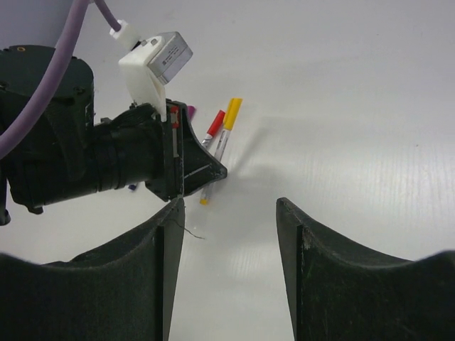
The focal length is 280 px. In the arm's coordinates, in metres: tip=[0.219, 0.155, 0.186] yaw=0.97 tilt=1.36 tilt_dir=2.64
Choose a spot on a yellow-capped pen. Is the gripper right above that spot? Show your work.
Yellow-capped pen: pixel (222, 142)
Going straight down, the gripper lands at: (298, 254)
Offset right in the picture ≈ -0.083 m
Offset up in the picture ≈ 0.151 m
Picture right, in the arm's axes = (cos(yaw), sin(yaw)) = (cos(0.97), sin(0.97)) = (0.565, 0.825)
Picture up, in the arm's axes = (-sin(yaw), cos(yaw)) = (-0.825, 0.565)
Move = offset right × picture right + offset up × picture up = -0.083 × (0.565, 0.825) + 0.151 × (-0.825, 0.565) = (-0.171, 0.017) m
Goal = tip + move = (0.219, 0.155) + (-0.171, 0.017) = (0.048, 0.172) m
Distance to move = √((-0.171)² + 0.017²) = 0.172 m
Lined up (within 0.02 m)? 0.172 ≥ 0.02, so no
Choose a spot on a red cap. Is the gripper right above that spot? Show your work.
Red cap: pixel (215, 123)
Going straight down, the gripper lands at: (298, 254)
Offset right in the picture ≈ -0.094 m
Offset up in the picture ≈ 0.184 m
Picture right, in the arm's axes = (cos(yaw), sin(yaw)) = (cos(0.97), sin(0.97)) = (0.565, 0.825)
Picture up, in the arm's axes = (-sin(yaw), cos(yaw)) = (-0.825, 0.565)
Move = offset right × picture right + offset up × picture up = -0.094 × (0.565, 0.825) + 0.184 × (-0.825, 0.565) = (-0.205, 0.026) m
Goal = tip + move = (0.219, 0.155) + (-0.205, 0.026) = (0.014, 0.181) m
Distance to move = √((-0.205)² + 0.026²) = 0.207 m
Lined up (within 0.02 m)? 0.207 ≥ 0.02, so no
